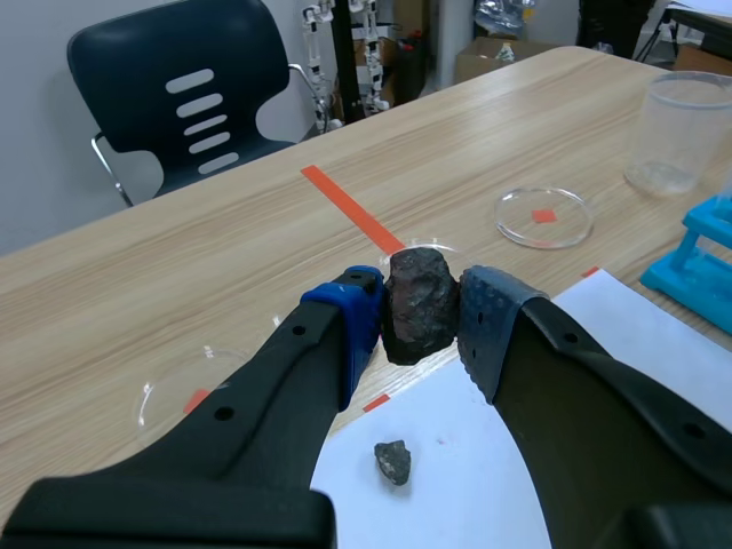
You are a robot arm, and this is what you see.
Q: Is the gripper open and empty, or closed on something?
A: Closed on something
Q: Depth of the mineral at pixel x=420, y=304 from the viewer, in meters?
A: about 0.141 m
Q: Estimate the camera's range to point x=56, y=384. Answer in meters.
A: about 0.347 m
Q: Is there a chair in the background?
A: Yes, there is a dark chair behind the table.
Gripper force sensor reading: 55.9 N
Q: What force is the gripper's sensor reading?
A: The gripper's force sensor reads 55.9 N.
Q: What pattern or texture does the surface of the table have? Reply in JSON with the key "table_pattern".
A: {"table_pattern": "wood grain"}
